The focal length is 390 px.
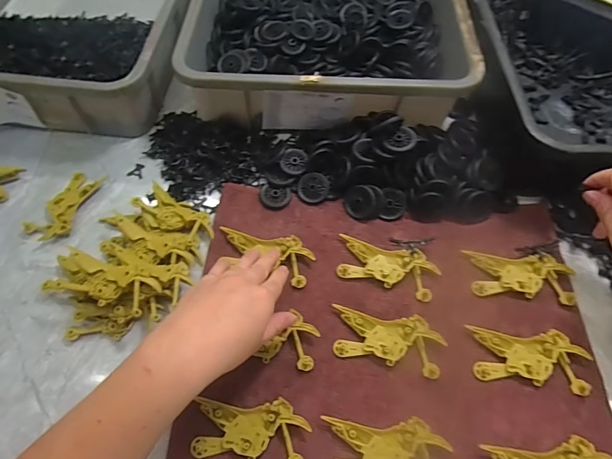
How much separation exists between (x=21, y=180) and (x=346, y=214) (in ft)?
1.348

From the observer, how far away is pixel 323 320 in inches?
15.83

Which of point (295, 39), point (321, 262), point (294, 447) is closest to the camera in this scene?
point (294, 447)

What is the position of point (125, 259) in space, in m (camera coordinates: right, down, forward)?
(-0.188, 0.031, 0.394)

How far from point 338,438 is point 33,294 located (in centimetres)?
34.6

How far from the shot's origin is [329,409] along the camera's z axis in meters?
0.364

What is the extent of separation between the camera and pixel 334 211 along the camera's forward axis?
469 millimetres

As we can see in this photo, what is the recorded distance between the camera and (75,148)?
50.4cm

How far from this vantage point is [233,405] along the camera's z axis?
1.171 ft

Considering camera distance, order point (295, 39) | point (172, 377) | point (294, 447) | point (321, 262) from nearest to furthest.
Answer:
point (172, 377)
point (294, 447)
point (321, 262)
point (295, 39)

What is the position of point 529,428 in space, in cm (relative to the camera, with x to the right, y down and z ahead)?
(19.5, 17.5, 36.6)

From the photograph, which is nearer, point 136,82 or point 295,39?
point 136,82

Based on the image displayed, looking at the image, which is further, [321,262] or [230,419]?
[321,262]

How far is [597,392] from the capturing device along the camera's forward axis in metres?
0.390

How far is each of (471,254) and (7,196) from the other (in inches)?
21.77

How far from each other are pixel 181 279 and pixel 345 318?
6.76 inches

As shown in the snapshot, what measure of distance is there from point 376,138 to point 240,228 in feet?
0.611

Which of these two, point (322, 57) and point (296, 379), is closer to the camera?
point (296, 379)

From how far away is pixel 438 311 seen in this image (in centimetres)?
41.3

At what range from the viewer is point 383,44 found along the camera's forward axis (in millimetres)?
565

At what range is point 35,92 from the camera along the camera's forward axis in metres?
0.435

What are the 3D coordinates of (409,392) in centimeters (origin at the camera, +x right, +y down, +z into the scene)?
(9.5, 15.2, 37.6)

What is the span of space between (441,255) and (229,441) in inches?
11.15
